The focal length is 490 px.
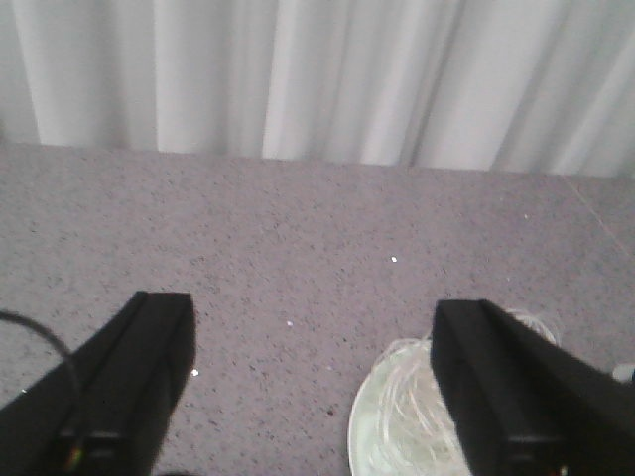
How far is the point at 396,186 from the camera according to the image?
590 millimetres

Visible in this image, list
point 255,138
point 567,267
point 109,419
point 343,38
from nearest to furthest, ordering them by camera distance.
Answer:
point 109,419, point 567,267, point 343,38, point 255,138

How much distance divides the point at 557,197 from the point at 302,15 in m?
0.39

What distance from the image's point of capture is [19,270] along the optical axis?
41.4 centimetres

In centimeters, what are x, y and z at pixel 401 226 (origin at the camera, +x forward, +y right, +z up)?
(53.2, 9.1, -0.9)

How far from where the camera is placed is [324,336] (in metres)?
0.41

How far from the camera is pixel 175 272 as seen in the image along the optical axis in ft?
1.43

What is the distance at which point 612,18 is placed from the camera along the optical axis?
0.55 meters

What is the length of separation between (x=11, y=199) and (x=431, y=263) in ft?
1.36

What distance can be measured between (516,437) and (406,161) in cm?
58.8

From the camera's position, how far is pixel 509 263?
511 mm

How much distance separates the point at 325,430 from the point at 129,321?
28.0 cm

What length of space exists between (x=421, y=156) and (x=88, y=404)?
2.023 feet

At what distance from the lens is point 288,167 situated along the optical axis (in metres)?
0.59

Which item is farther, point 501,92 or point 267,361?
point 501,92

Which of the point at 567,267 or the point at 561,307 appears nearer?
the point at 561,307

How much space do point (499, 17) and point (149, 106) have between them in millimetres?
408

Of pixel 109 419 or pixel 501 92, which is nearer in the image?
pixel 109 419

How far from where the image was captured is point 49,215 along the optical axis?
0.47 metres

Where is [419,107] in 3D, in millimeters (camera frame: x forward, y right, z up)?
(610, 126, 138)

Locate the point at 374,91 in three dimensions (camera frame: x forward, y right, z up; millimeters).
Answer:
(584, 67, 151)

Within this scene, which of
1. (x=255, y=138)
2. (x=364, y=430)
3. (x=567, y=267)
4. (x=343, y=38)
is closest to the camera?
(x=364, y=430)

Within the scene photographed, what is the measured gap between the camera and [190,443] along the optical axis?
0.33 meters
